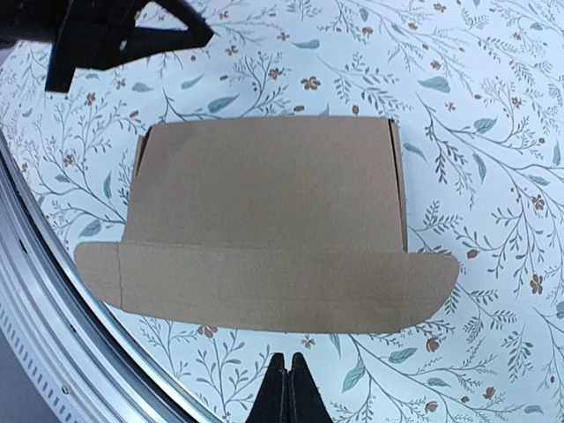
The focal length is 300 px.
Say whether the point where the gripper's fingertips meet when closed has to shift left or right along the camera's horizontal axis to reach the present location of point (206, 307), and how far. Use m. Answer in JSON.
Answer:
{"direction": "left", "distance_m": 0.046}

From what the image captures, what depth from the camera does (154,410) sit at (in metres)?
0.21

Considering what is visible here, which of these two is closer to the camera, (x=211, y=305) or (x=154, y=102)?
(x=211, y=305)

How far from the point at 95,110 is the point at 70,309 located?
21.8 cm

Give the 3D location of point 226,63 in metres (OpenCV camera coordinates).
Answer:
(-0.057, -0.147, 0.274)

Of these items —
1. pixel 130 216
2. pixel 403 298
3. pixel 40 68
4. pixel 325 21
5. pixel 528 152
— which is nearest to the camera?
pixel 403 298

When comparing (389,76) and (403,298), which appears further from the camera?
(389,76)

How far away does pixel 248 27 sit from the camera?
281 millimetres

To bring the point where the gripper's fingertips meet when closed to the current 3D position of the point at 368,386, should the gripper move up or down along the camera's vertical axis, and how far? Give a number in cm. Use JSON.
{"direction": "down", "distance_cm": 8.5}

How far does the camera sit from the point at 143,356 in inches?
9.09

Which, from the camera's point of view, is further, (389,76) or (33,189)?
(33,189)

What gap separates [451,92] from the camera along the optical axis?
9.52 inches

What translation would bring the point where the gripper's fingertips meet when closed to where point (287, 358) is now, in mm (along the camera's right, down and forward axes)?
(2, 62, 119)

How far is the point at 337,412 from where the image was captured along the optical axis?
0.20 m

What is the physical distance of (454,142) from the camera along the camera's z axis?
23.2 cm

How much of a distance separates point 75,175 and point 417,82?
36.0 centimetres

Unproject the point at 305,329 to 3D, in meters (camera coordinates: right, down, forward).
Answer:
(0.013, 0.068, 0.162)

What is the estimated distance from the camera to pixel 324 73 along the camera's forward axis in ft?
0.85

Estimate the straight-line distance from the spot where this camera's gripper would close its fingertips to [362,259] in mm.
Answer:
81

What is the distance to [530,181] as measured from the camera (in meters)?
0.22

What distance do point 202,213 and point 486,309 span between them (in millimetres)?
233

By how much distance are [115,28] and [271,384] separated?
175mm

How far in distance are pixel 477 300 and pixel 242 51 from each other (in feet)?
1.04

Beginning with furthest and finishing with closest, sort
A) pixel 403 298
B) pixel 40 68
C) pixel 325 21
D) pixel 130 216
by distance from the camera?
pixel 40 68 → pixel 325 21 → pixel 130 216 → pixel 403 298

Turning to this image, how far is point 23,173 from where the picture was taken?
0.28 m

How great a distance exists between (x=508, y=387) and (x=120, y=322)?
0.36 m

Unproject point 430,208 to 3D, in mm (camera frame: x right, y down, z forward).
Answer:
(119, -1, 223)
